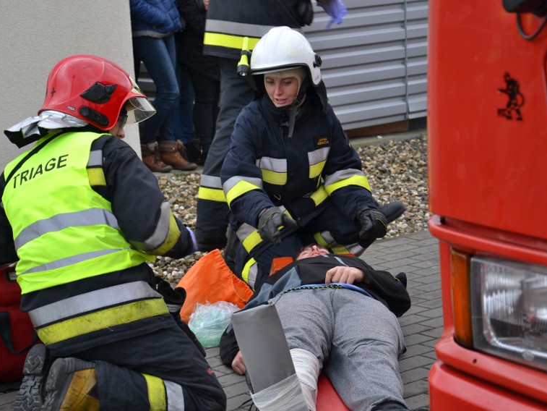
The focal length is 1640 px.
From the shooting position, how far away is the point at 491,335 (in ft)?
11.0

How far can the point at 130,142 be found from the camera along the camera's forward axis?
13.9m

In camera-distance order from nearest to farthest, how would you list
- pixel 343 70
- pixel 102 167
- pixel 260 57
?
pixel 102 167 < pixel 260 57 < pixel 343 70

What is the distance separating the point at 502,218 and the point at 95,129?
3518 mm

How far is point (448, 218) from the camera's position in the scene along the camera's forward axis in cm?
351

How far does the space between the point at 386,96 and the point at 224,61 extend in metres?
7.81

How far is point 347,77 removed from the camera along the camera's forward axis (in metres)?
17.8

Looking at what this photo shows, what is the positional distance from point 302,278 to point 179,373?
67.7 inches

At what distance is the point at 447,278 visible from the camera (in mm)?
3633

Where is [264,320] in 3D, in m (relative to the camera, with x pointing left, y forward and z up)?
(0.03, 5.29, -0.37)

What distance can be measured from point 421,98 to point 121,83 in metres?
12.9

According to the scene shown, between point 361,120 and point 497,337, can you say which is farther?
point 361,120

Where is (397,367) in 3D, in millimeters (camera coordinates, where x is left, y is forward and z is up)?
(-511, 6748, -664)

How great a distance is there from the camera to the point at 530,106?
3014 millimetres

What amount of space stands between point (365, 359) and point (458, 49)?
138 inches

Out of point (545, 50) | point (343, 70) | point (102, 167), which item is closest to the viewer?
point (545, 50)

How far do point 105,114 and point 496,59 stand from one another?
3.53 metres

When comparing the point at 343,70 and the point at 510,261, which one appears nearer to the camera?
the point at 510,261

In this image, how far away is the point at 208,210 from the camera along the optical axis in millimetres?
10233

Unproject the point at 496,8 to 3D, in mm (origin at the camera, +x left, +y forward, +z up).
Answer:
(-420, 3098, 372)

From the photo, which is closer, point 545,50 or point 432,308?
point 545,50

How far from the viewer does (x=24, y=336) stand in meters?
7.27

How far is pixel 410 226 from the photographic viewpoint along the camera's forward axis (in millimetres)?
12891
